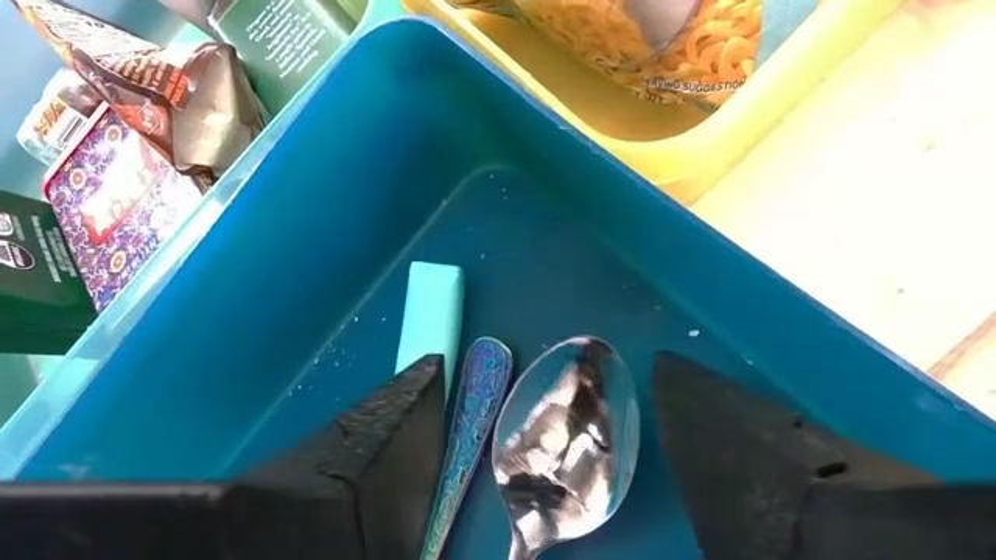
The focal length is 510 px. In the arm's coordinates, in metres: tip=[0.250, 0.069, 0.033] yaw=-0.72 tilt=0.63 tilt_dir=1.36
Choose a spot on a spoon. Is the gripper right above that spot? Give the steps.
Spoon: pixel (564, 436)
Going straight down, the gripper lands at: (579, 374)
Offset right in the image ≈ -0.005 m
Offset up in the image ≈ -0.017 m
Image right, in the arm's axes = (cos(yaw), sin(yaw)) = (cos(-0.72), sin(-0.72)) = (0.752, -0.659)
Image up, in the arm's axes = (-sin(yaw), cos(yaw)) = (0.659, 0.752)
Move = offset right × image right + offset up × image up = -0.005 × (0.752, -0.659) + (-0.017) × (0.659, 0.752) = (-0.015, -0.009) m
Goal = tip + move = (0.250, 0.069) + (-0.015, -0.009) = (0.235, 0.060) m
Distance to move = √((-0.015)² + (-0.009)²) = 0.017 m
Lined up (within 0.02 m)? 0.017 < 0.02, so yes
